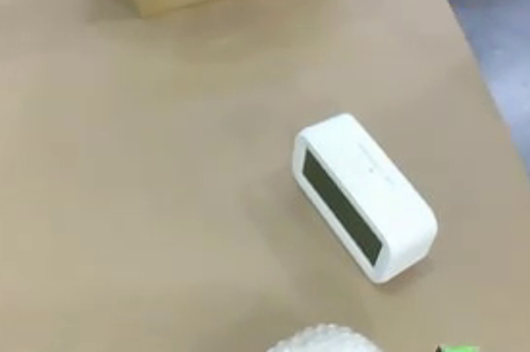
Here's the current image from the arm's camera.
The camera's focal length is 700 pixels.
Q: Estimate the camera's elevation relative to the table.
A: Approximately 522mm
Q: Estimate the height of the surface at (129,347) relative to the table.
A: Approximately 0mm
